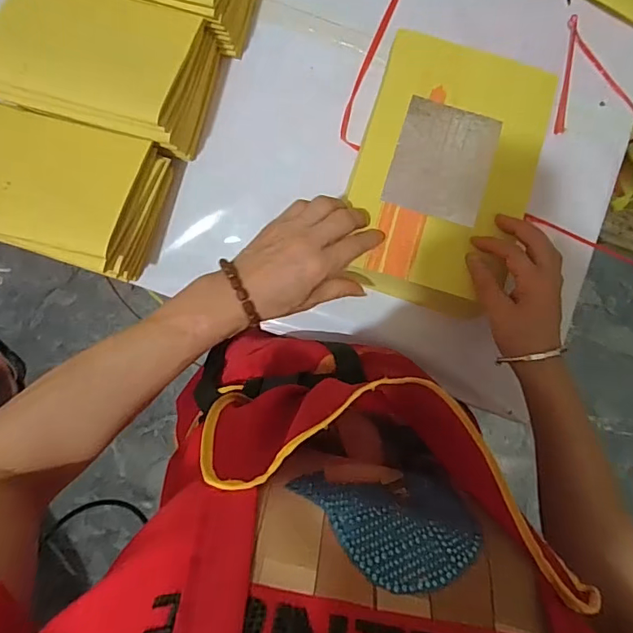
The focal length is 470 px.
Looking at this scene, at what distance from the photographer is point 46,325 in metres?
1.433

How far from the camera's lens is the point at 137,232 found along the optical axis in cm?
42.9

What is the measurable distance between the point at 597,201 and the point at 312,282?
0.335 meters

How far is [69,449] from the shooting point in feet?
1.073

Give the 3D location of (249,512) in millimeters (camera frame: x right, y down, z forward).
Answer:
(-28, 84, 222)

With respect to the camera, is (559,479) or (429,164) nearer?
(559,479)

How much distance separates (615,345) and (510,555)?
143.3 centimetres

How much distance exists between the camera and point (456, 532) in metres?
0.232

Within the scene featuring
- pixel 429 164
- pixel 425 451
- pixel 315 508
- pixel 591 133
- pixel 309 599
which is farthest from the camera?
pixel 591 133

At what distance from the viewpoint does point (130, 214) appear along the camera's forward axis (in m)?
0.409

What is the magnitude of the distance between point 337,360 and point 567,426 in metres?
0.191

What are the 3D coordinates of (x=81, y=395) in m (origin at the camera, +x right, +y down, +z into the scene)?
(-0.156, 0.049, 0.335)

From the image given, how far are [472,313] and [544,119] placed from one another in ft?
0.648

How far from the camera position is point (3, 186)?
0.399 m

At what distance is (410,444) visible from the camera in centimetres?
31.2

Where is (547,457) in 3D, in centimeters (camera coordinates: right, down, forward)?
(18.6, 11.0, 38.3)

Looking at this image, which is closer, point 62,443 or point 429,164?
point 62,443

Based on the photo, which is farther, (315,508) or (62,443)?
(62,443)

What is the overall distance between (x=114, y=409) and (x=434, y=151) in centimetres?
33.4

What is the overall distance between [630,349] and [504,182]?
1.259 m

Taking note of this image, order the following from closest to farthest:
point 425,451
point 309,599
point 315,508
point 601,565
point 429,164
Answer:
point 309,599 → point 315,508 → point 425,451 → point 601,565 → point 429,164

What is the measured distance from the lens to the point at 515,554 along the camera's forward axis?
0.225 metres

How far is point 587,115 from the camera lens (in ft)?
1.516
